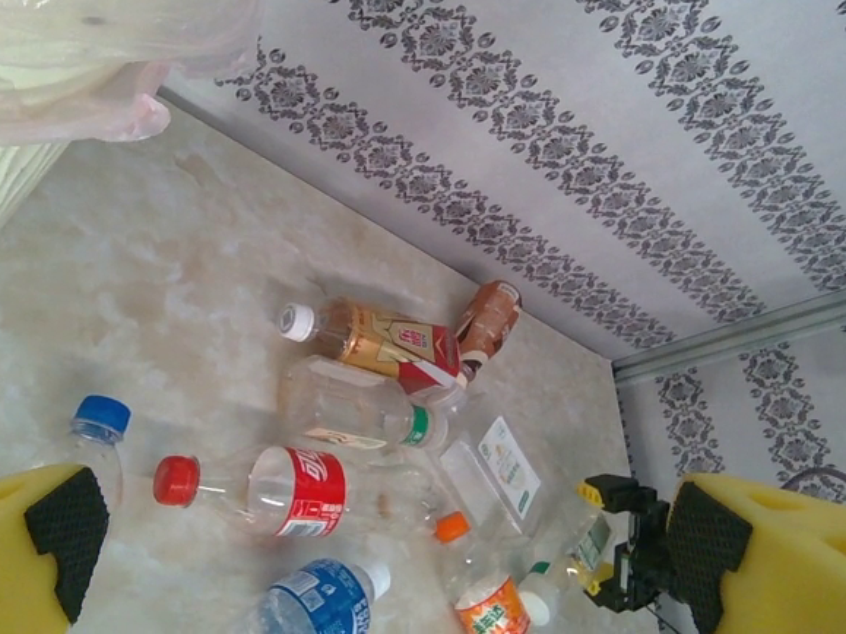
Direction in the image for moving the blue-capped bottle at (103, 418) to the blue label at (326, 589)? Answer up or down.

down

Going by the photo, to move the blue label at (326, 589) to where the blue-capped bottle at (103, 418) is, would you go right or left?

left

Will moving the gripper forward by 12 inches overshoot the blue label at (326, 589) at the fingertips?

yes

